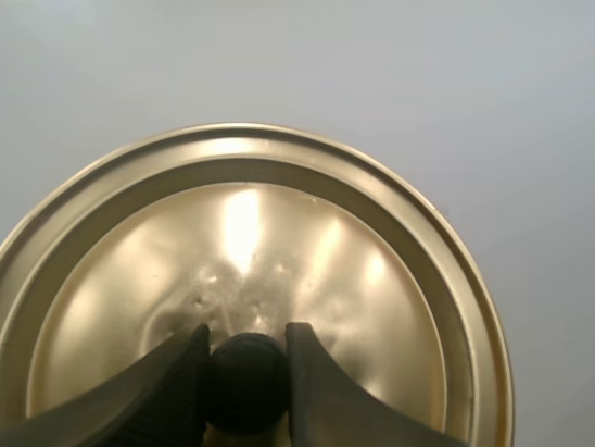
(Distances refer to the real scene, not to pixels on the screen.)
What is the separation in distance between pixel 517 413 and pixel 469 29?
38.0 centimetres

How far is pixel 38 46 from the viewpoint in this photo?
0.39 m

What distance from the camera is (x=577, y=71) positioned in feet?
1.36

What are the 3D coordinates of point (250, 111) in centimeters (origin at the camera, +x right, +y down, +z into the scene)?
(-4.4, -10.3, 39.1)

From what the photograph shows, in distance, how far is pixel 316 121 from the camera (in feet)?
1.29

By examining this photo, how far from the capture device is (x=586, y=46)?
41.4 centimetres

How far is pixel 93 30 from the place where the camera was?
0.39m

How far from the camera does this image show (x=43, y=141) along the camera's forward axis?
1.242 feet

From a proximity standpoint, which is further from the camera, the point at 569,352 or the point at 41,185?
the point at 569,352

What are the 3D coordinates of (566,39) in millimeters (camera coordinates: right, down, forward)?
(260, -178, 412)

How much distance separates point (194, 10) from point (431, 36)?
0.22 m

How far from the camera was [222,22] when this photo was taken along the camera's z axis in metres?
0.40

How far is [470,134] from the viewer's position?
16.11 inches

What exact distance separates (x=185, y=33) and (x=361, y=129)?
187 mm

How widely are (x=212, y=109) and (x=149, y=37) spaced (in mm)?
90
